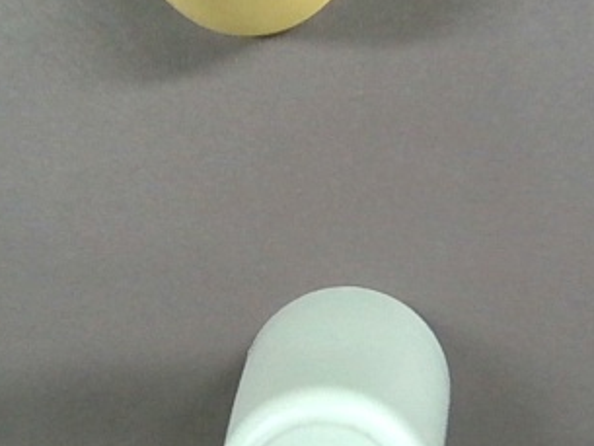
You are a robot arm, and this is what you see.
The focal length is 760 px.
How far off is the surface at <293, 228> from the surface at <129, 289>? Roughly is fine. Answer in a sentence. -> The distance separating the surface at <129, 289> and the surface at <293, 228> is roughly 6 centimeters.
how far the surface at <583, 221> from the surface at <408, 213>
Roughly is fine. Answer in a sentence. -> Between the surface at <583, 221> and the surface at <408, 213>, the distance is 6 centimeters.
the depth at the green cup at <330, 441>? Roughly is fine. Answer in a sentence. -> Relative to the camera, the green cup at <330, 441> sits at a depth of 19 centimeters.
